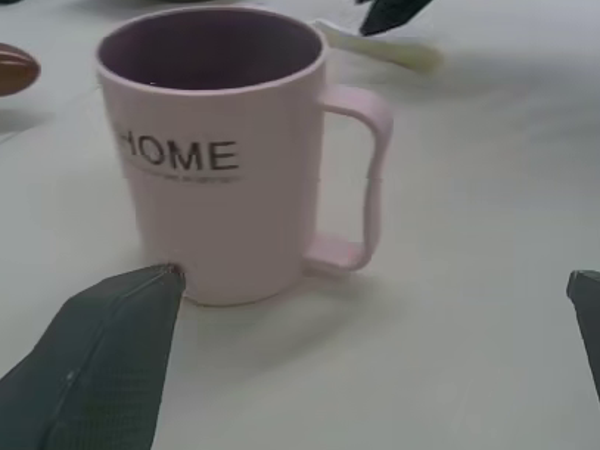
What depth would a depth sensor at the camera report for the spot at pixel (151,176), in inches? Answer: The camera is separated from the spot at pixel (151,176) by 8.0 inches.
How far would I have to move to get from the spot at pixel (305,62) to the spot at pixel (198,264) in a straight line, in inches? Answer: The distance of the spot at pixel (305,62) from the spot at pixel (198,264) is about 3.5 inches.
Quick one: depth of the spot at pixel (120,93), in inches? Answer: The camera is separated from the spot at pixel (120,93) by 7.4 inches.
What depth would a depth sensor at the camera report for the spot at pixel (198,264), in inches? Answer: The camera is separated from the spot at pixel (198,264) by 8.9 inches.
